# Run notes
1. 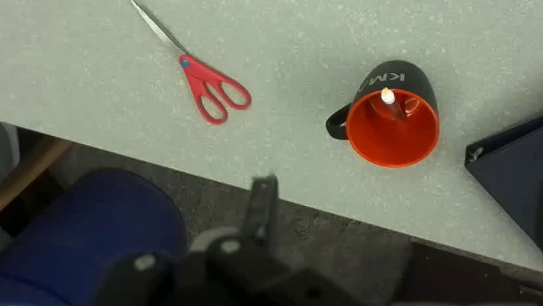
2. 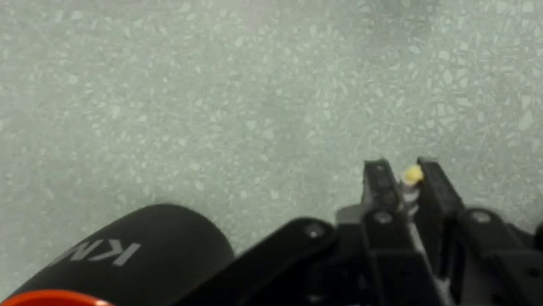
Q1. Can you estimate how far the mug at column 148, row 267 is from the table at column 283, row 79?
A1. 9.8 centimeters.

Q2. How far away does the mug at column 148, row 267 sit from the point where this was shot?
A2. 19.4 centimeters.

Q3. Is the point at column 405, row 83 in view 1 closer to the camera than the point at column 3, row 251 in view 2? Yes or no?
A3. No.

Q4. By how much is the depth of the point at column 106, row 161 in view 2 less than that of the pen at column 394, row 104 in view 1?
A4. 20.0 centimeters.

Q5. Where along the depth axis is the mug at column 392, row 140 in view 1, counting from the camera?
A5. 51.4 centimeters.

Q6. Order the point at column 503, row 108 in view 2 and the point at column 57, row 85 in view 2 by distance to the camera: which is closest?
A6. The point at column 503, row 108 in view 2.

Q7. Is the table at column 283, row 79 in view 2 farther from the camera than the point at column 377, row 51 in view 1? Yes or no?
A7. No.

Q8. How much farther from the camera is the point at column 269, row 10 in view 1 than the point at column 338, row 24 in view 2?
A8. 31.1 centimeters.

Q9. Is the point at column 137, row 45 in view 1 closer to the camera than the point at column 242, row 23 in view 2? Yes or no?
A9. No.

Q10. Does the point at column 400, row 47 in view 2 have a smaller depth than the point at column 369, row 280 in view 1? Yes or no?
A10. Yes.

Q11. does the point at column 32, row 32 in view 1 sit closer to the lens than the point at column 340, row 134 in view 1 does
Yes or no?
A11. No.

